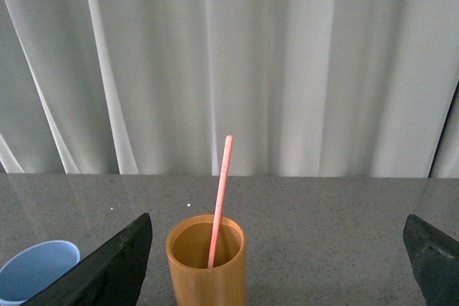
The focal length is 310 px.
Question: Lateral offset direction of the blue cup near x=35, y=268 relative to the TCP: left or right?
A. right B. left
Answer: B

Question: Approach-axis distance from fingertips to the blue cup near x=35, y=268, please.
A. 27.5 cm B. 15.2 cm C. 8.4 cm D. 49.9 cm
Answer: B

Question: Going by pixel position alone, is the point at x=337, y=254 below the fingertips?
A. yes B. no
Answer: A

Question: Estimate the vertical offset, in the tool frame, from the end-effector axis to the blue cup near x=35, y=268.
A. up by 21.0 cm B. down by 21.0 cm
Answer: B

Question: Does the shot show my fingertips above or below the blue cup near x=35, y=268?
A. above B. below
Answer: A

